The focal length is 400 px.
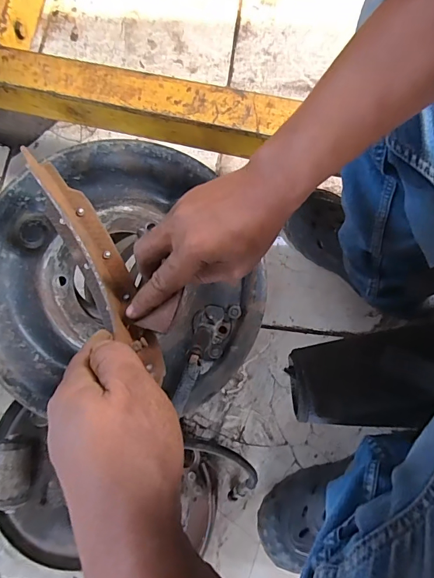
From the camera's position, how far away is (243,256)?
29.4 cm

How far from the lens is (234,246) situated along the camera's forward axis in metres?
0.285

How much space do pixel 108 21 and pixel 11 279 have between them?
686mm

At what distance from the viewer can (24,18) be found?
2.148 ft

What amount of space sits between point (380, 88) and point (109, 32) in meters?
0.750

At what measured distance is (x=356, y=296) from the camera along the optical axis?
2.134 ft

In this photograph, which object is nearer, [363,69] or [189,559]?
[189,559]

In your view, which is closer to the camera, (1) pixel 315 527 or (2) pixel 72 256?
(2) pixel 72 256

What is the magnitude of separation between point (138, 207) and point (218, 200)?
0.425 ft

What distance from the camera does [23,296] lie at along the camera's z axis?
1.258 ft

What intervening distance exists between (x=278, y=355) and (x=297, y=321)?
6.4 cm

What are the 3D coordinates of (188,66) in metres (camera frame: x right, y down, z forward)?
(-0.058, -0.449, 0.776)

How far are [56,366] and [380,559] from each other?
0.298 metres

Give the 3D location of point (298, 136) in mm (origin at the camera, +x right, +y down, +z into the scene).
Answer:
(57, -106, 268)

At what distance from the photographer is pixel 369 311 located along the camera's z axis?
643mm

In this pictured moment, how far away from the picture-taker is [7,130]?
30.16 inches

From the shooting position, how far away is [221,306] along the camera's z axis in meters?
0.389

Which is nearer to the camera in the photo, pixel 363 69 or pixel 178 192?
pixel 363 69

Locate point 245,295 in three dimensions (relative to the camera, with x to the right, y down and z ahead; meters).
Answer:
(0.029, 0.006, 0.388)

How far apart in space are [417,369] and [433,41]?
26.6cm

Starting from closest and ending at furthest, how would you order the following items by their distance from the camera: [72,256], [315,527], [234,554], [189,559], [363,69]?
[189,559]
[363,69]
[72,256]
[315,527]
[234,554]

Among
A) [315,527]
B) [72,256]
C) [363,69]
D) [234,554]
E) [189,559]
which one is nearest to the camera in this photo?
[189,559]

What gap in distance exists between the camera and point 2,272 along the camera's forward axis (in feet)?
1.229
